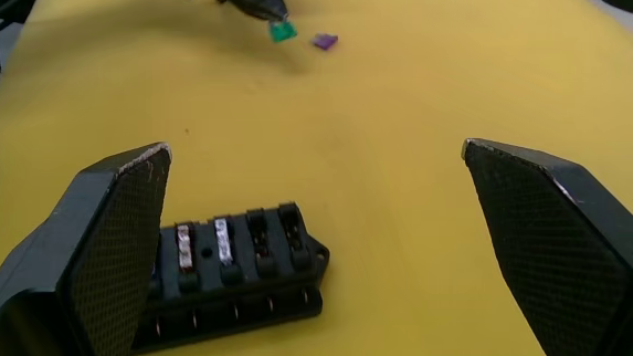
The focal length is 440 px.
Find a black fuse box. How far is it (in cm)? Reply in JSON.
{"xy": [231, 274], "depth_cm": 17.4}
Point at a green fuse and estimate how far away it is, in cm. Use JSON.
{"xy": [281, 30], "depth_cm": 31.4}
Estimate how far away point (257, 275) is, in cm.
17.8
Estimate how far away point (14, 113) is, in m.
0.285
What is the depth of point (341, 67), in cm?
32.2
